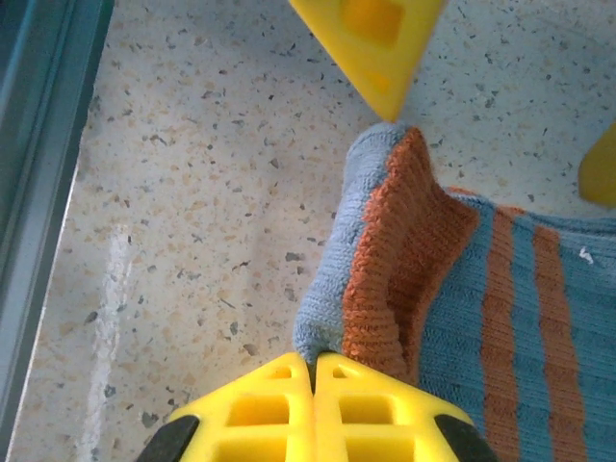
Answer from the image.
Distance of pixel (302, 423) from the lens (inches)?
~2.4 inches
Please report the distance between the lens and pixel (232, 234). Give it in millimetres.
~115 millimetres
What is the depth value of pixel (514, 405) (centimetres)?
~10.0 centimetres
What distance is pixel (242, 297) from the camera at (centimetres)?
~10.9 centimetres
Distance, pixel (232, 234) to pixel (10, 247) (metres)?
~0.063 metres
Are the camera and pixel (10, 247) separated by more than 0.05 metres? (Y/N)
Y
